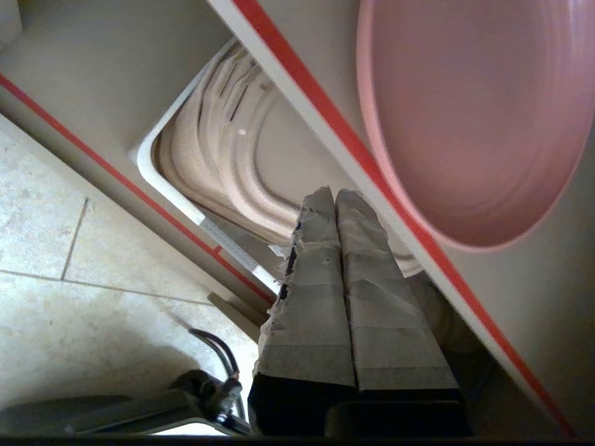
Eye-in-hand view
Q1. From where this photo was taken, how far away is the spot at (590,388) in inches?
A1. 15.6 in

Q2. What depth does the camera see the spot at (524,69) at in inches?
A2. 9.7 in

Q3. How much farther away does the white perforated basket at (176,186) sit than the spot at (581,116) in inches?
A3. 4.7 in

Q4. which is nearer, the dish at (479,117) or the spot at (76,285)
A4. the dish at (479,117)

Q5. From the white perforated basket at (176,186), how far is the dish at (479,117) in inches?
A5. 10.4 in

Q6. What distance separates the spot at (21,197) from the camera in inches?
A6. 20.8 in

Q7. Report the point-to-point distance between the spot at (424,213) and the spot at (76,285). Report lengths in inches.
A7. 21.6 in

